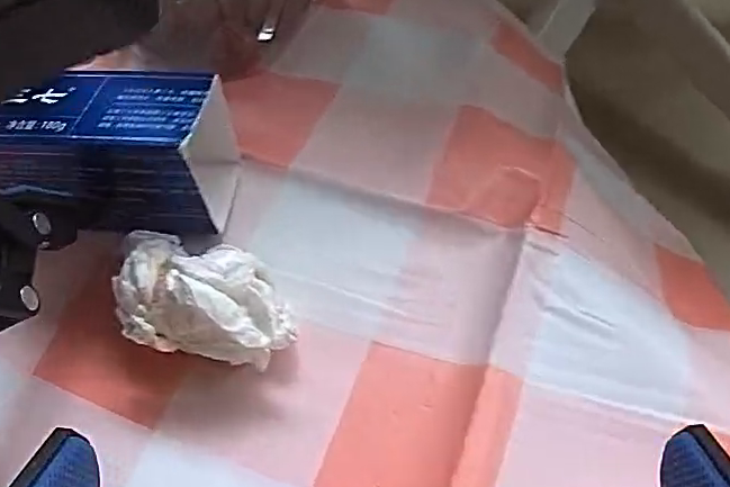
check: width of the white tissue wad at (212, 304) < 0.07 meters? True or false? True.
